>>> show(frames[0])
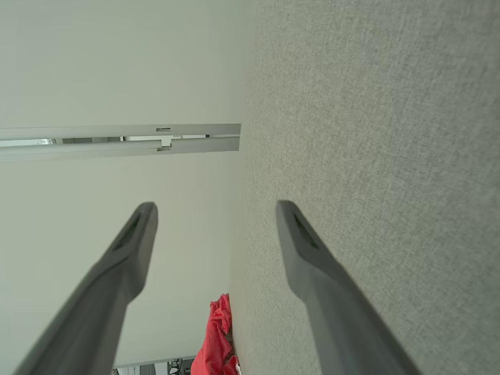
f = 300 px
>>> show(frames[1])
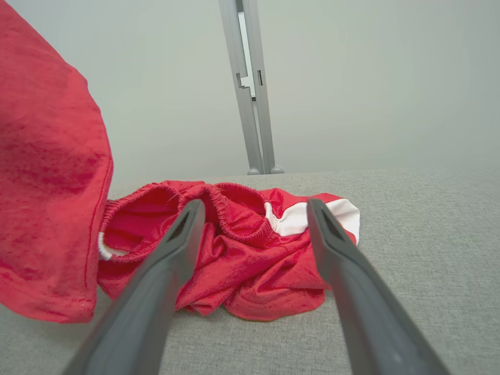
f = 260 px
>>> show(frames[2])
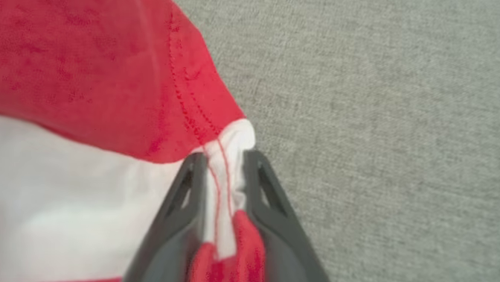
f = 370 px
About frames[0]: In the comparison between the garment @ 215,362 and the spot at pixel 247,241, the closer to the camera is the spot at pixel 247,241.
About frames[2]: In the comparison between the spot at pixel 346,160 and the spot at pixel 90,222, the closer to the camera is the spot at pixel 90,222.
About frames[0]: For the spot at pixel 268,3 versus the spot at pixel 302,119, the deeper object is the spot at pixel 268,3.
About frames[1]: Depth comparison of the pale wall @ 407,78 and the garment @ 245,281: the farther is the pale wall.
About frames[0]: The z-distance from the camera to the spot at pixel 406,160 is 6.1 in.
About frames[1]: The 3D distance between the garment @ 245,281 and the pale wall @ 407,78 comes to 23.3 in.
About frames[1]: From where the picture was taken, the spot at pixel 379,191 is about 13.1 in away.
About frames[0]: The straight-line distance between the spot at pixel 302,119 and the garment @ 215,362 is 19.4 in.
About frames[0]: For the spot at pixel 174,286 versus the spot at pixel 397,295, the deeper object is the spot at pixel 174,286.
